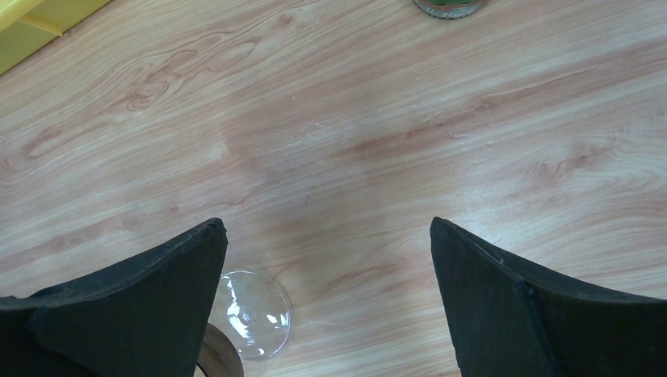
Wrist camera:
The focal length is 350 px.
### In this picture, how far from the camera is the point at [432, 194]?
25.2 cm

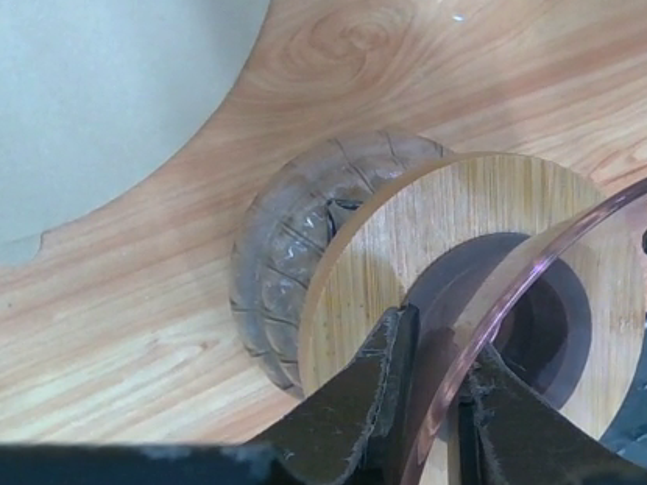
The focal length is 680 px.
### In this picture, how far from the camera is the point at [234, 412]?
27.6 cm

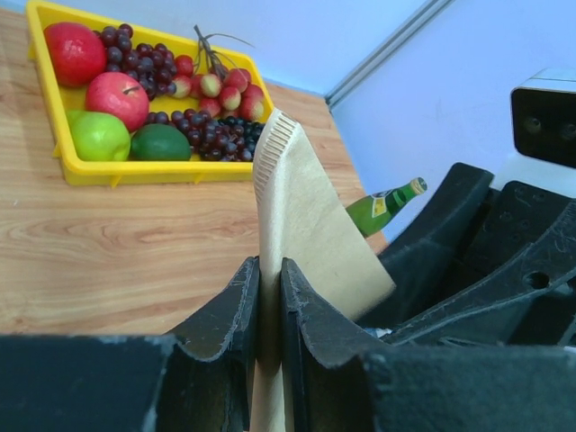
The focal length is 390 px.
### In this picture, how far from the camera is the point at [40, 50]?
43.9 cm

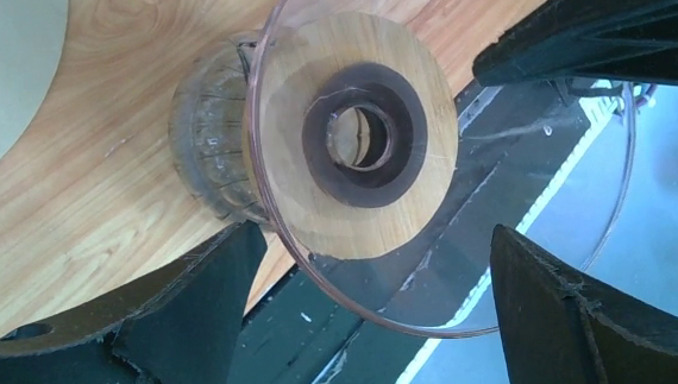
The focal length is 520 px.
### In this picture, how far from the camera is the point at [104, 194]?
26.2 cm

